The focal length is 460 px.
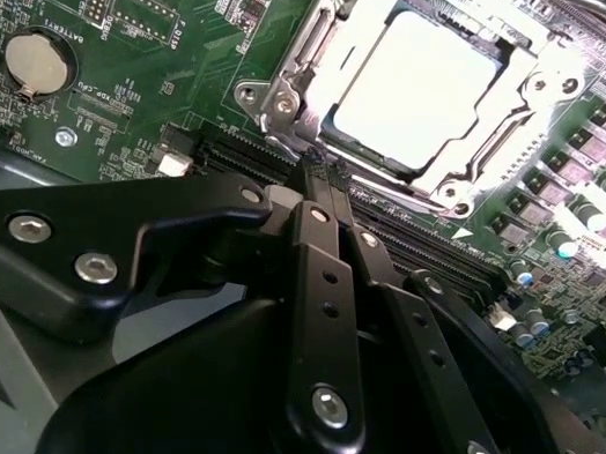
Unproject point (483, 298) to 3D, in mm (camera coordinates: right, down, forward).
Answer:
(77, 30, 199)

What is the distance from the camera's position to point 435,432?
6.9 cm

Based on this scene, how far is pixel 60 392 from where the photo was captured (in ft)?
0.203

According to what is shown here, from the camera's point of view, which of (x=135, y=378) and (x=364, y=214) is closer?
(x=135, y=378)

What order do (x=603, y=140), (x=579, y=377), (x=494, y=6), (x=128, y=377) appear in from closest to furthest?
(x=128, y=377)
(x=494, y=6)
(x=603, y=140)
(x=579, y=377)

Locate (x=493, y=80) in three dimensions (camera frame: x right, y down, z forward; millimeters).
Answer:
(61, -48, 150)

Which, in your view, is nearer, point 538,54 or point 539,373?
point 538,54

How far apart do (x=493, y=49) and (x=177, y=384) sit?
0.453 feet

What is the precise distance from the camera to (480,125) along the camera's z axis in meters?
0.158

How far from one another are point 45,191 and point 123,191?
0.015m

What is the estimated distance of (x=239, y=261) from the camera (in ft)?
0.353

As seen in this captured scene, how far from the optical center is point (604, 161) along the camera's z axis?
0.173m

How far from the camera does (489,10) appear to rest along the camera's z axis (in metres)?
0.141

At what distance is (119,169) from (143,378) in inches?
5.01

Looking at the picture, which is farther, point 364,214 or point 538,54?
point 364,214

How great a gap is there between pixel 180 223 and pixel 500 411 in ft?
0.245

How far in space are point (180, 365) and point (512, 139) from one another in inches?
5.66

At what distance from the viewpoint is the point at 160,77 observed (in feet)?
0.502

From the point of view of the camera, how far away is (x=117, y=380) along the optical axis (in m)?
0.060

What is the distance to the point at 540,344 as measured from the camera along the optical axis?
0.748 ft

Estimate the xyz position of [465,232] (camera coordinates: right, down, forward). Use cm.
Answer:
(6.6, 0.2, 19.1)

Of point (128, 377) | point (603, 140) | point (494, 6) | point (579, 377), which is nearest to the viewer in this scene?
point (128, 377)

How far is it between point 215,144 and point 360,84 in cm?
5.4
